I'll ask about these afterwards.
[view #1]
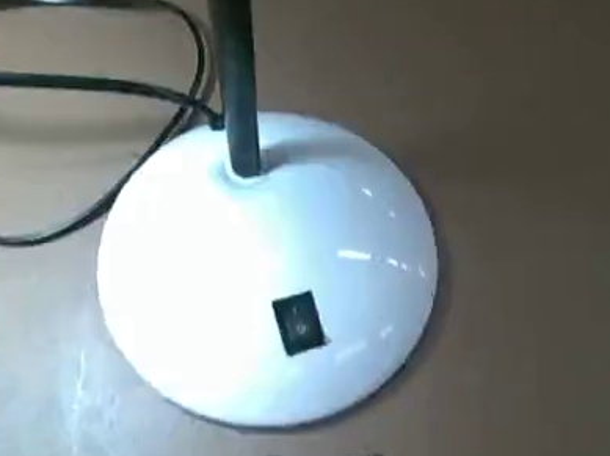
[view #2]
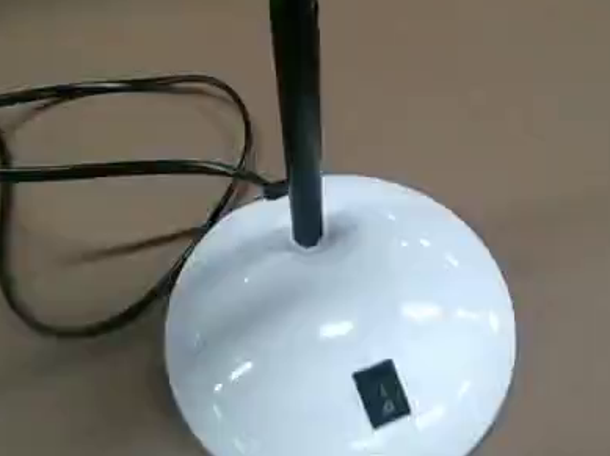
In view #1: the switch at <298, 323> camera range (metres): 0.24
